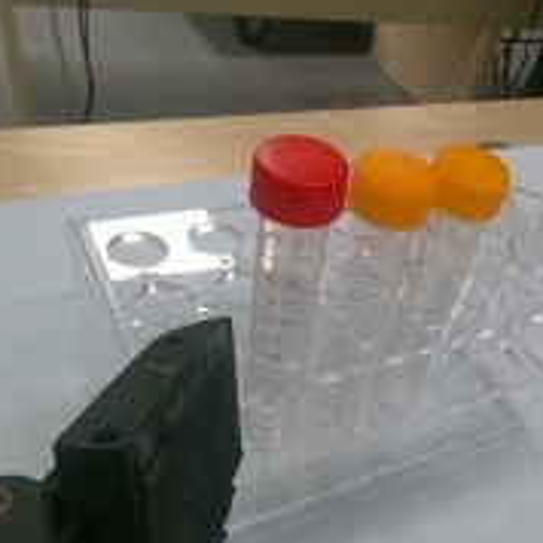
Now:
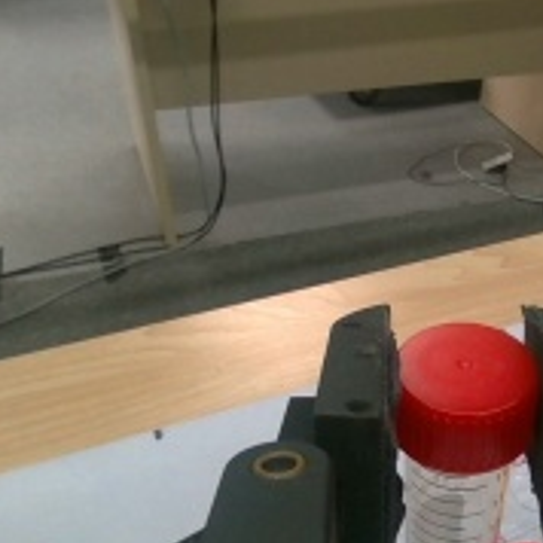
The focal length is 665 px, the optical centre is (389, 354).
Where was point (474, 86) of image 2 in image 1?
[364, 39]
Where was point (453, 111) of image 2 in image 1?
[342, 61]
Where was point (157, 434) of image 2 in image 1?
out of view
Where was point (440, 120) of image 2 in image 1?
[329, 68]
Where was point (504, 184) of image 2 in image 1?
hidden
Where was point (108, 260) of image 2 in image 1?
out of view
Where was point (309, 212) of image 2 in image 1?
hidden
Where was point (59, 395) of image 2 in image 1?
out of view
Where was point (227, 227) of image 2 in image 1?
hidden
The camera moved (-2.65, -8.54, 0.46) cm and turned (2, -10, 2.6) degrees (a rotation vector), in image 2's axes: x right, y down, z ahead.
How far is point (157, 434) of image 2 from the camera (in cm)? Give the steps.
Same point in image 1: out of view, so can't triangulate
Depth: about 32.1 cm
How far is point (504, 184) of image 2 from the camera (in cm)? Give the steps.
Same point in image 1: hidden, so can't triangulate
Depth: about 192.9 cm
